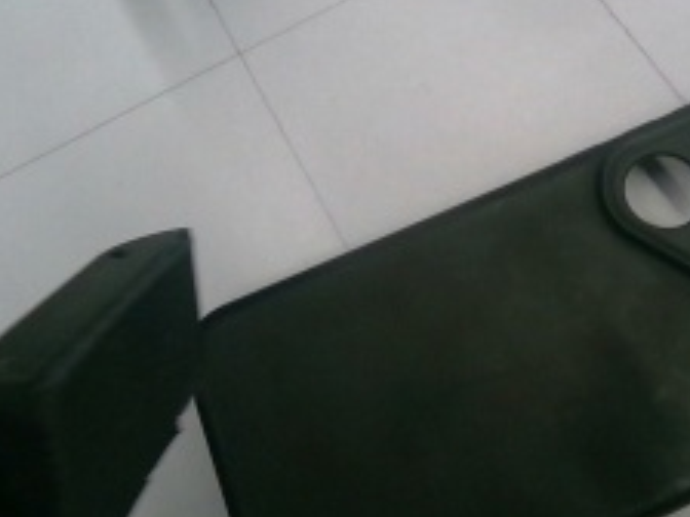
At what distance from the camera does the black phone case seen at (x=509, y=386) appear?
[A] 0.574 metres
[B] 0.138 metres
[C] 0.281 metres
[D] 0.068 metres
[B] 0.138 metres
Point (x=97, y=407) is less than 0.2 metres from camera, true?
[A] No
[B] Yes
[B] Yes
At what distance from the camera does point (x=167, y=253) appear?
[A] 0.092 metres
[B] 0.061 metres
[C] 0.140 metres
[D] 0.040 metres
[A] 0.092 metres
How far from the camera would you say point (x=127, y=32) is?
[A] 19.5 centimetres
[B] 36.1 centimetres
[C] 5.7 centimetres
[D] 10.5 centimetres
[A] 19.5 centimetres
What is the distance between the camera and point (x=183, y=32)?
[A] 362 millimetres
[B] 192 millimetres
[B] 192 millimetres
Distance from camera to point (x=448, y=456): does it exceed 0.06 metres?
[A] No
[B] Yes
[B] Yes
